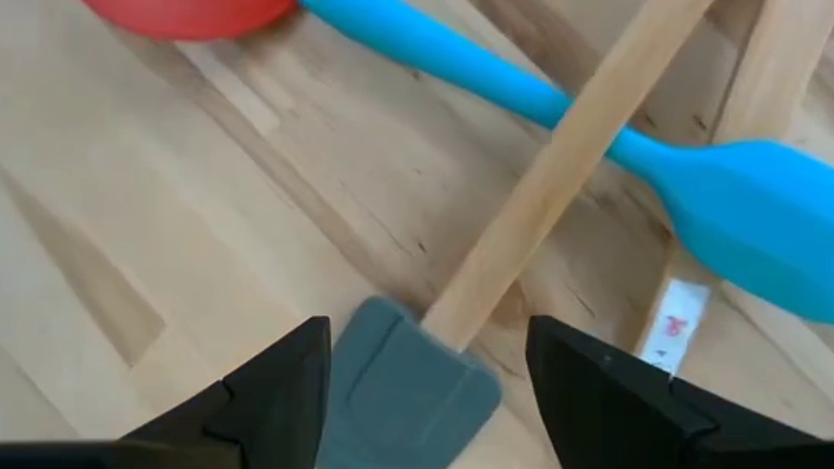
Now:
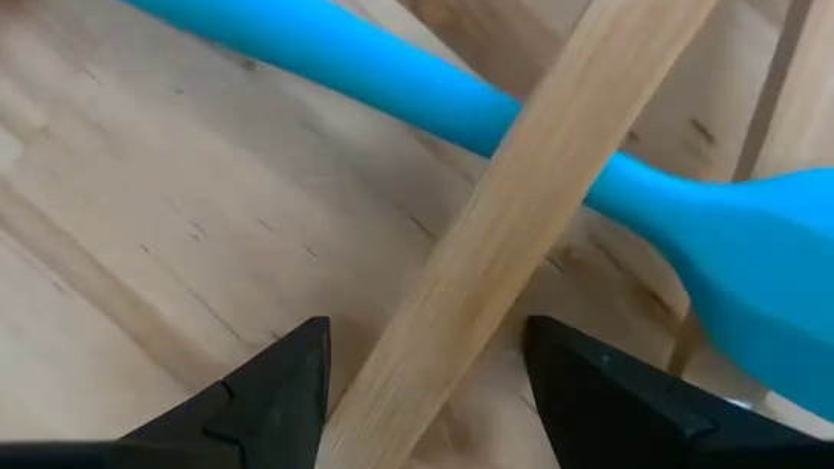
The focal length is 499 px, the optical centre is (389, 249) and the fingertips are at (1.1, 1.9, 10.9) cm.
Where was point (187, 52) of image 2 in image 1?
[381, 68]
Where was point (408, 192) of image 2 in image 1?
[505, 151]
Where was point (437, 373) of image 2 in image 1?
[514, 255]
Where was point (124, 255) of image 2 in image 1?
[333, 189]
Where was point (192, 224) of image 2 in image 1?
[374, 170]
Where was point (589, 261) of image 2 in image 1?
[620, 202]
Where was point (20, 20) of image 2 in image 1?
[287, 48]
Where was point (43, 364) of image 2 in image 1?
[280, 260]
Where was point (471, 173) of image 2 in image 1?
[546, 141]
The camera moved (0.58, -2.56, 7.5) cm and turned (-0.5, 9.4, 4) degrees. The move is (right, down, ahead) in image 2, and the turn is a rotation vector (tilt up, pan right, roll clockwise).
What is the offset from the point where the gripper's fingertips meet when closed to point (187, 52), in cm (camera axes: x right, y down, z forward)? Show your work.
Same point in image 1: (381, 68)
Lens distortion: small
Without the rotation = (381, 68) rotated by (0.5, -9.4, -4) degrees = (285, 64)
Shift in x = 285 - 187 = 98 px
Pixels from centre = 285 - 389 = -104 px
Depth = (focal length · move right - pixels from centre · move ahead) / shift = (499 · 0.58 - (-104) · 7.5) / 98 = (289.42 - (-780)) / 98 = 1069.42 / 98 = 10.9 cm
Right of the camera = (x - centre x) · depth / focal length = (187 - 389) · 10.9 / 499 = -4.4 cm
Down from the camera = (y - centre y) · depth / focal length = (52 - 249) · 10.9 / 499 = -4.3 cm
Offset = (right, down, depth) - fingertips = (-4.4, -4.3, 10.9) - (1.1, 1.9, 10.9) = (-5.5, -6.2, 0.0) cm
Would closing now pinch that exact spot? no
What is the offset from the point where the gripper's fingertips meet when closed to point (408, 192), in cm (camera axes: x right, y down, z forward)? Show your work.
Same point in image 1: (505, 151)
Lens distortion: small
Without the rotation = (505, 151) rotated by (0.5, -9.4, -4) degrees = (414, 144)
Shift in y = 144 - 192 = -48 px
Pixels from centre = 144 - 249 = -105 px
Depth = (focal length · move down - pixels from centre · move ahead) / shift = (499 · (-2.56) - (-105) · 7.5) / (-48) = (-1277.44 - (-787.5)) / (-48) = -489.94 / (-48) = 10.2 cm
Right of the camera = (x - centre x) · depth / focal length = (408 - 389) · 10.2 / 499 = 0.4 cm
Down from the camera = (y - centre y) · depth / focal length = (192 - 249) · 10.2 / 499 = -1.2 cm
Offset = (right, down, depth) - fingertips = (0.4, -1.2, 10.2) - (1.1, 1.9, 10.9) = (-0.7, -3.1, -0.7) cm
Would closing now pinch that exact spot? no
